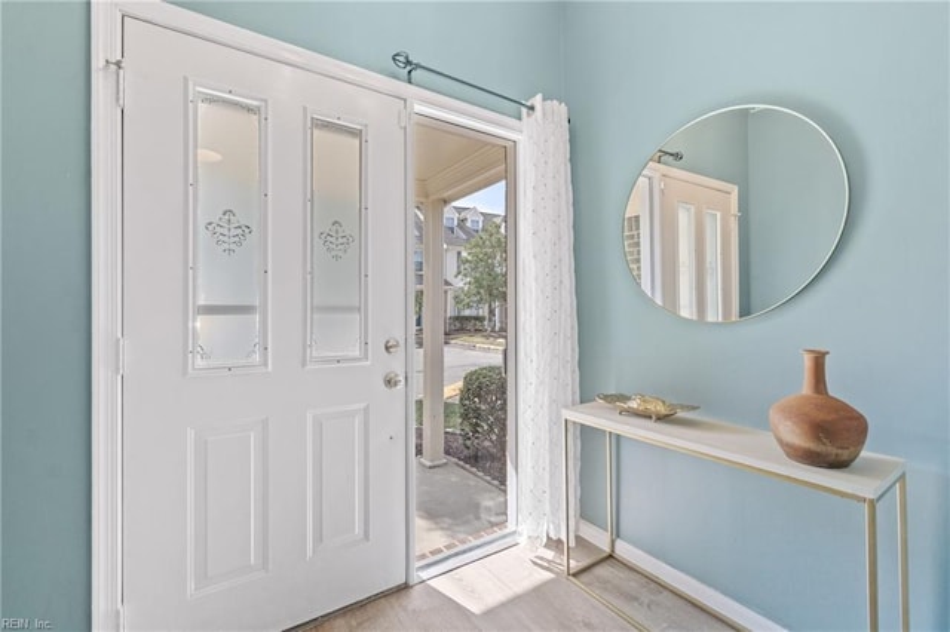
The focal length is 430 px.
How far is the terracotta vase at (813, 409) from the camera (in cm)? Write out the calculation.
Endpoints: (818, 349), (818, 467)
Real span ≈ 32.0 cm
Span in pixels = 467 − 349 = 118 px
Depth = focal length × real span ÷ span in pixels = 430 × 32.0 ÷ 118 = 116.6 cm
